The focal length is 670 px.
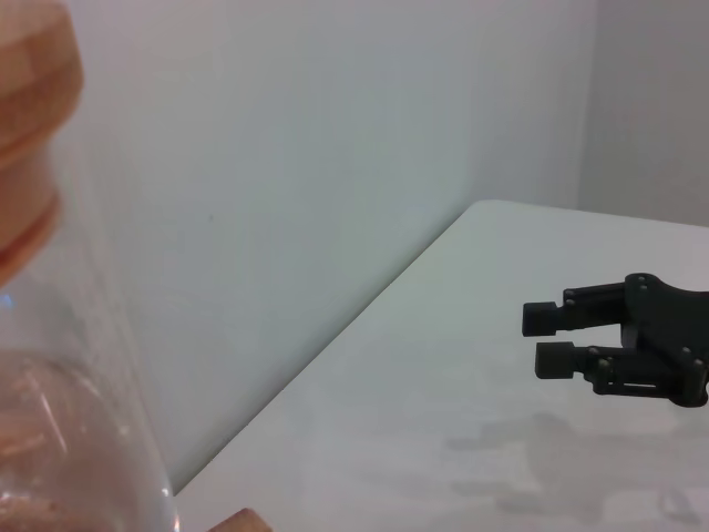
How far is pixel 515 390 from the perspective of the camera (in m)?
0.506

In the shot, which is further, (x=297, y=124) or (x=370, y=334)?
(x=370, y=334)

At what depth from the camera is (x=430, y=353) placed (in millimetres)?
551

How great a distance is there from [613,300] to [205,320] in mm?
249

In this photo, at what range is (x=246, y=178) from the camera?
1.419 ft

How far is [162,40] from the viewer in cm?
35.1

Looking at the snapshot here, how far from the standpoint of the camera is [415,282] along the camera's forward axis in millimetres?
652

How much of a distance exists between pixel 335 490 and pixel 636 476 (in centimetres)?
19.0

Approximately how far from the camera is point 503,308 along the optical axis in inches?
23.86

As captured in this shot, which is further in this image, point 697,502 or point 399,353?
point 399,353

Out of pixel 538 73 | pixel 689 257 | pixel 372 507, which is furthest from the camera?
pixel 538 73

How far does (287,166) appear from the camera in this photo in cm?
46.7

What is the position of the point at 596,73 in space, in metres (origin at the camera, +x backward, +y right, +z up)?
(-1.068, 0.391, 0.307)

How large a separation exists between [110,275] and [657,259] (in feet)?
1.758

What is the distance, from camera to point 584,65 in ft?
3.434

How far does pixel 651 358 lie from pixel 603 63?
32.55 inches

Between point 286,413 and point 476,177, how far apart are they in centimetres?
40.0

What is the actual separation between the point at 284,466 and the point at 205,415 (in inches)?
2.44

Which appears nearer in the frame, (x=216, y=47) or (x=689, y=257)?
(x=216, y=47)

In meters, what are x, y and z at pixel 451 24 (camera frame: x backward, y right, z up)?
(-0.633, 0.097, 0.228)

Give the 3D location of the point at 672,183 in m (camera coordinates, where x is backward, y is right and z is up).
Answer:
(-1.082, 0.517, 0.136)

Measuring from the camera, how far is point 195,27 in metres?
0.368

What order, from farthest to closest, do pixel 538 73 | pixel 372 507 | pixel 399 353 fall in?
pixel 538 73 > pixel 399 353 > pixel 372 507
